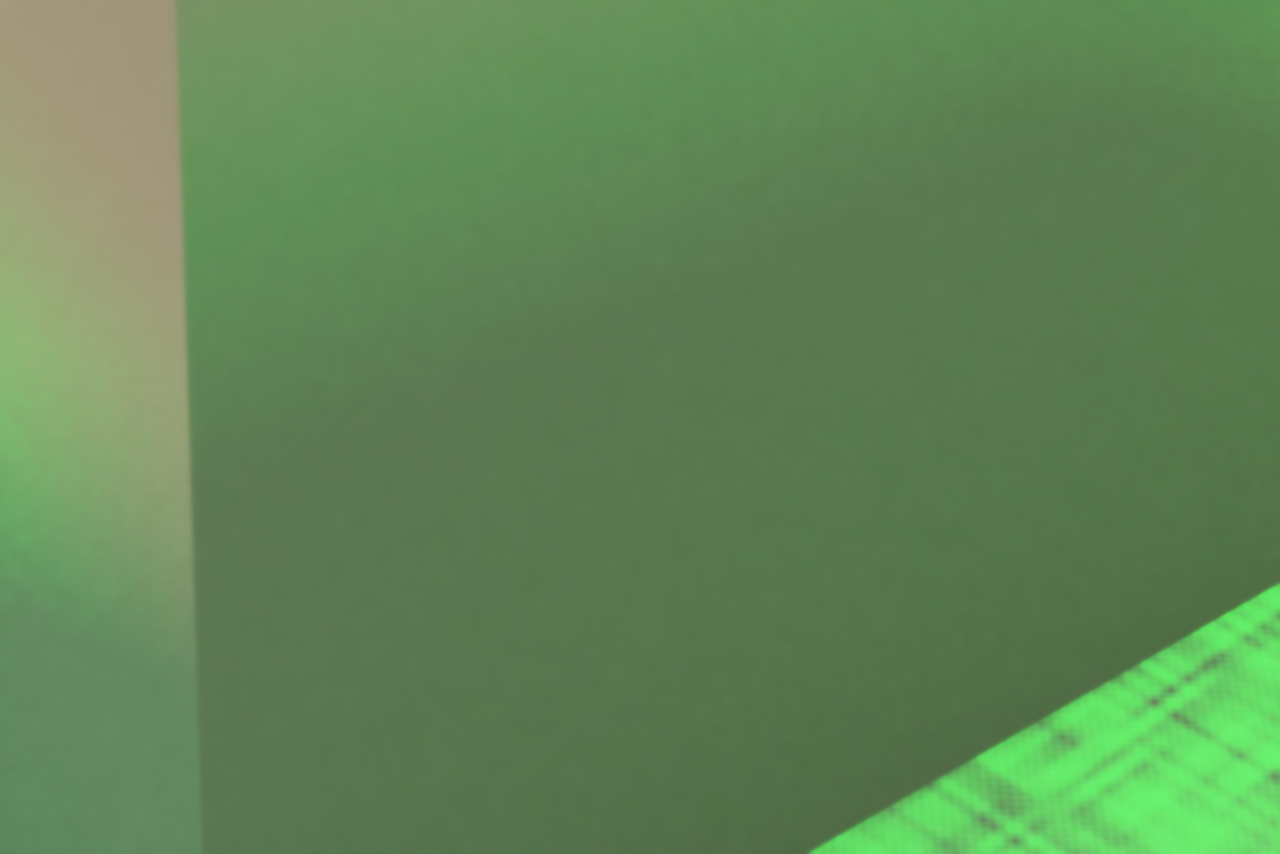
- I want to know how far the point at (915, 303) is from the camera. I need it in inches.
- 16.8 in.
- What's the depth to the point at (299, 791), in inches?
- 15.5 in.
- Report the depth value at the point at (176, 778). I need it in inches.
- 15.2 in.
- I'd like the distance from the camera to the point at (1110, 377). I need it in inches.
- 18.1 in.
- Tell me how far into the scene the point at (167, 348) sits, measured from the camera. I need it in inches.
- 14.0 in.
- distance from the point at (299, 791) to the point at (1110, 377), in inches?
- 4.7 in.
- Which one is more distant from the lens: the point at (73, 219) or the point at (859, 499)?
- The point at (859, 499).
